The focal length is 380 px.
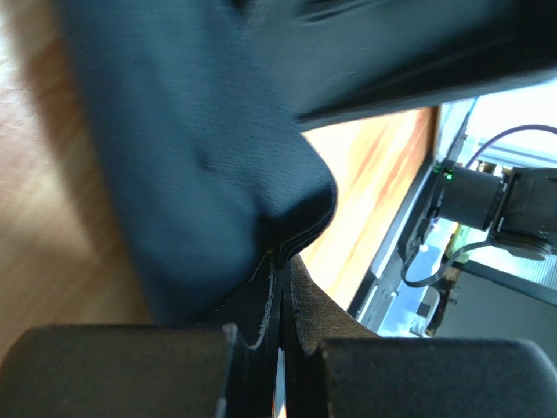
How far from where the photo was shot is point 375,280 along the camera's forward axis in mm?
355

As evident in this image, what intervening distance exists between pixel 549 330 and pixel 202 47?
471.3 centimetres

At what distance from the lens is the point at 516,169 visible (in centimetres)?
38.6

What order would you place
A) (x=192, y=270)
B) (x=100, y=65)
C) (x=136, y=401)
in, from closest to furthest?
(x=136, y=401), (x=100, y=65), (x=192, y=270)

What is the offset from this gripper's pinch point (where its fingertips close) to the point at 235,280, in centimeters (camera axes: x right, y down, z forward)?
(-1.4, 0.0, -4.0)

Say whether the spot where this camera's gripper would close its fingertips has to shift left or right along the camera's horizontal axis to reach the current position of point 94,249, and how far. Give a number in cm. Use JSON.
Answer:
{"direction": "left", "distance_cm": 4.2}

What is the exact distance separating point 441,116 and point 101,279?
30.7 centimetres

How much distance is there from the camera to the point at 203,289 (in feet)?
0.339

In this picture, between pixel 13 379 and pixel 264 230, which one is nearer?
pixel 13 379

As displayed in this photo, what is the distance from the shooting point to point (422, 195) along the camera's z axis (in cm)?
39.5

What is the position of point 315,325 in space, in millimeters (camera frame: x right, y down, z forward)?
(7, 23, 75)

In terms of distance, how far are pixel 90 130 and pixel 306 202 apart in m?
0.058

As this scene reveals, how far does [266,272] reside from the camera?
4.41 inches

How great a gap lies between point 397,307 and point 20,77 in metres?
0.548

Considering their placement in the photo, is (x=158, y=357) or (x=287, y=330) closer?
(x=158, y=357)

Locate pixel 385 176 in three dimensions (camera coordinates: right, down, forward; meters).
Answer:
(0.076, -0.023, 0.267)

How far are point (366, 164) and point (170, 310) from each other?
0.507ft

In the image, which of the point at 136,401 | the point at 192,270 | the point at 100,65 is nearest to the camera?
the point at 136,401

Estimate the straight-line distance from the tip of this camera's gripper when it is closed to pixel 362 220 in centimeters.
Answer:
12.0

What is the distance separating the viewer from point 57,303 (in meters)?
0.080

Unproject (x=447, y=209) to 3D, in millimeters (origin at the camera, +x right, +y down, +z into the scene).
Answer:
(188, 0, 415)

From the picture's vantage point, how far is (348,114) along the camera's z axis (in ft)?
0.277

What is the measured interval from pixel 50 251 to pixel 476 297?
4561 mm

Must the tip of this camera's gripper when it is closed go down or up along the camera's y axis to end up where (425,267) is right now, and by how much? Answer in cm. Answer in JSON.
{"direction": "down", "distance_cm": 5.5}

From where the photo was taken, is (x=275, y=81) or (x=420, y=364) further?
(x=275, y=81)

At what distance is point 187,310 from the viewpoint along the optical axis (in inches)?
4.13

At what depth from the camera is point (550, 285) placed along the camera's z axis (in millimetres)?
3862
